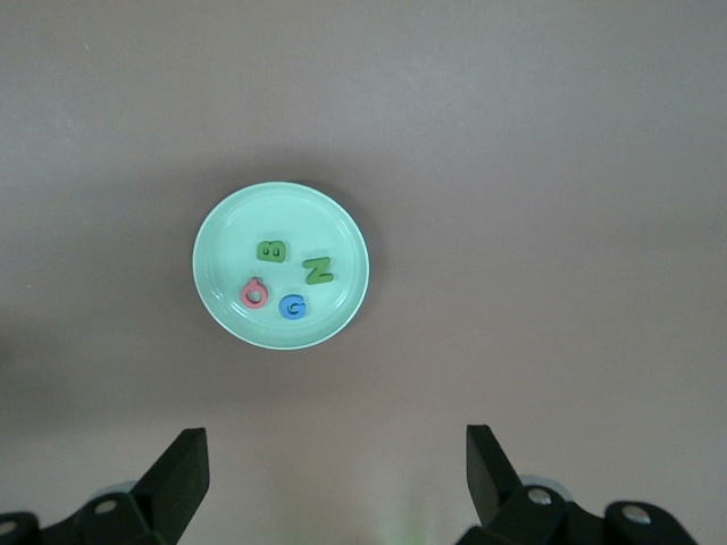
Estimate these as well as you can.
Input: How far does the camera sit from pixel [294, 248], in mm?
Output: Approximately 514 mm.
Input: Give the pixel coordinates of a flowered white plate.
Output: I can't see the flowered white plate here.
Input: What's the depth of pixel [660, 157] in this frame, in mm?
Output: Looks like 500 mm.
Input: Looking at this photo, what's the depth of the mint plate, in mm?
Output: I'd estimate 509 mm.
